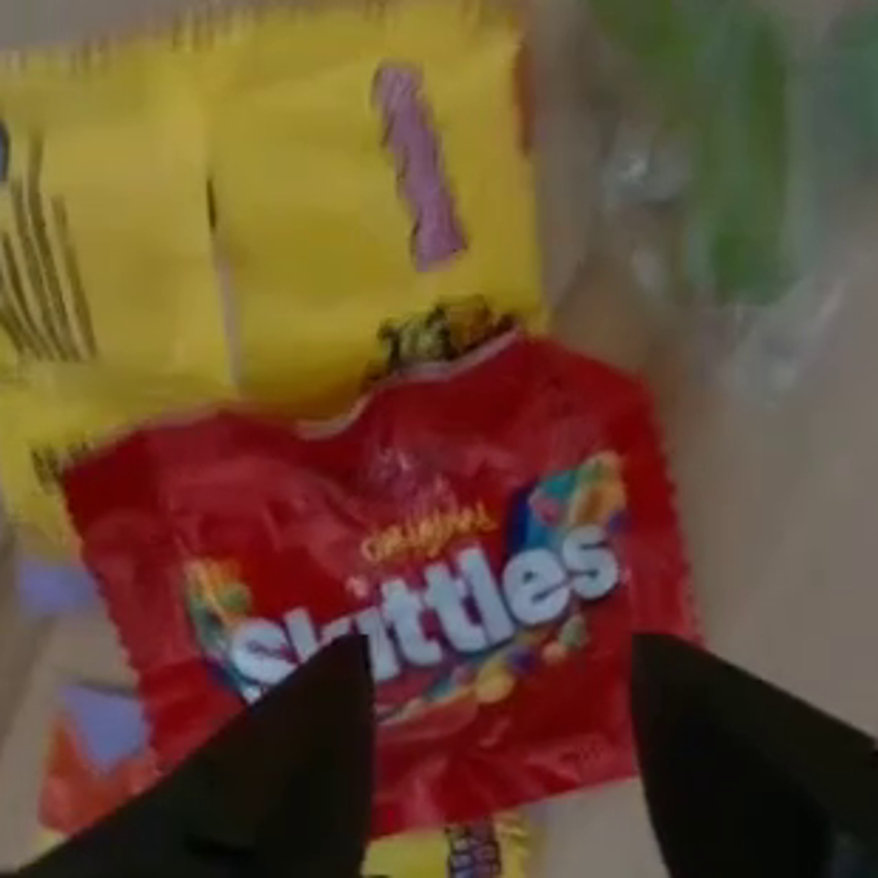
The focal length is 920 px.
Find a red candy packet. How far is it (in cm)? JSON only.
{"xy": [446, 525], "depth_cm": 12.3}
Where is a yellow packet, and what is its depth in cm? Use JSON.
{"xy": [372, 160], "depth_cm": 11.6}
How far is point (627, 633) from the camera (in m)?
0.130
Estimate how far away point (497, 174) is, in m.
0.117
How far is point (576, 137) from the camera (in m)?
0.121
